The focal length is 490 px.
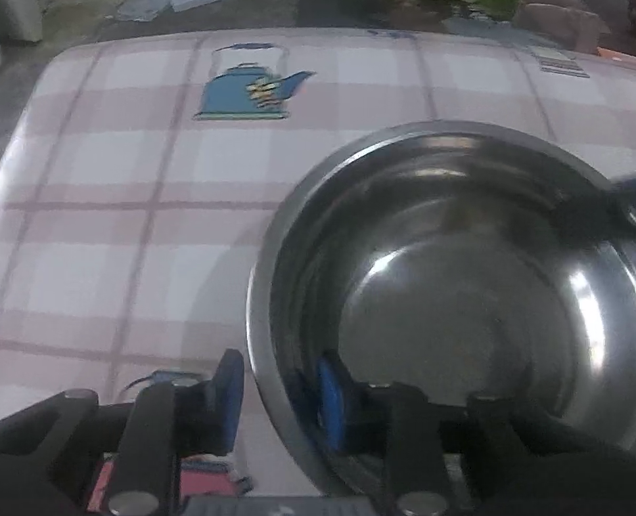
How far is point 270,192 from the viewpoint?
0.781 feet

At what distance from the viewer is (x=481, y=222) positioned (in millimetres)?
202

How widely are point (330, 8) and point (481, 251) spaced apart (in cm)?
32.3

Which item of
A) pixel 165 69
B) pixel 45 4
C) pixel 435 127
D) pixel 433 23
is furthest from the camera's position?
pixel 45 4

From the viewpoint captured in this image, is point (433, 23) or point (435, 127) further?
point (433, 23)

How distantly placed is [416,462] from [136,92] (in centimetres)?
28.0

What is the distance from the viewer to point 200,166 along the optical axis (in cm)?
24.7

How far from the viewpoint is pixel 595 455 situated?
68 mm

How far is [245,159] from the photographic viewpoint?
0.249 meters

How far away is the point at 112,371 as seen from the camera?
189 millimetres

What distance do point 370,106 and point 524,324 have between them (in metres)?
0.151

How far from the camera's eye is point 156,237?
0.224m

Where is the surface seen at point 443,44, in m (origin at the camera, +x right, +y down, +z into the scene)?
(0.089, -0.145, 0.307)

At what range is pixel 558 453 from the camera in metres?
0.070

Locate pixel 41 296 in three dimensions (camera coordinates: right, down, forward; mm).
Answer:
(-131, 19, 207)

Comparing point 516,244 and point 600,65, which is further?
point 600,65

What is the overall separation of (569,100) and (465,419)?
272 mm
